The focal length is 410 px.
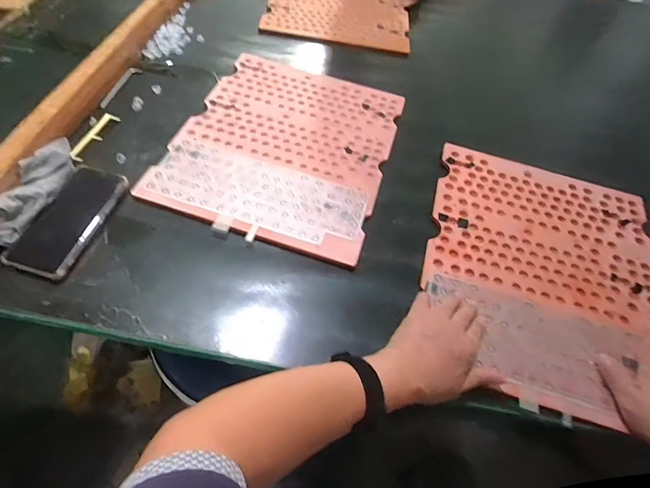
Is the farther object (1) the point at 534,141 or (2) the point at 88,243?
(1) the point at 534,141

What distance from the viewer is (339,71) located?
0.842 metres

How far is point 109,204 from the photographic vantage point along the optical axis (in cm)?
52.5

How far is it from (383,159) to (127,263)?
0.395 m

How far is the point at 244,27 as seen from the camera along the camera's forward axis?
83.4 cm

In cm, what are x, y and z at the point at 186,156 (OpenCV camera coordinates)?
(-20.3, -12.8, 59.4)

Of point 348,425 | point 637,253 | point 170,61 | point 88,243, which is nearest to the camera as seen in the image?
point 348,425

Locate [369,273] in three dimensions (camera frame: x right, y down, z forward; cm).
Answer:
(5.6, 3.8, 52.7)

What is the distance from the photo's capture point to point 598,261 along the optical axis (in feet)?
1.818

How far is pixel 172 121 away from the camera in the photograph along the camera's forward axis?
0.638 metres

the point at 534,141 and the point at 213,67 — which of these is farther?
the point at 534,141

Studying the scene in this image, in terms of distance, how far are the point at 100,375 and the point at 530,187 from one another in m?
1.017

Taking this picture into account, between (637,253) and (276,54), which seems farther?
(276,54)

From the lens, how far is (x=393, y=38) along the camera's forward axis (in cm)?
83.6

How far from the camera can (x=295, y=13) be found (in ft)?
2.821

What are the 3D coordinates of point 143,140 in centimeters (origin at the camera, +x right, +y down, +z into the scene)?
(-27.2, -15.5, 60.8)

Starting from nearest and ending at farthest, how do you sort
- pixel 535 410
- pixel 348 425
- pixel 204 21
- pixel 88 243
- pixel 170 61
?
pixel 348 425, pixel 535 410, pixel 88 243, pixel 170 61, pixel 204 21

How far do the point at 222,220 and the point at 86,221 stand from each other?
0.548 ft

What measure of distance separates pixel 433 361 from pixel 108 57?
65.8 centimetres

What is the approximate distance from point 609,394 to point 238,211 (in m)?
0.476

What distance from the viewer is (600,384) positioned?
1.500 ft

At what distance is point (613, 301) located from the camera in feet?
1.706

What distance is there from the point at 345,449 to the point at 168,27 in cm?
86.7
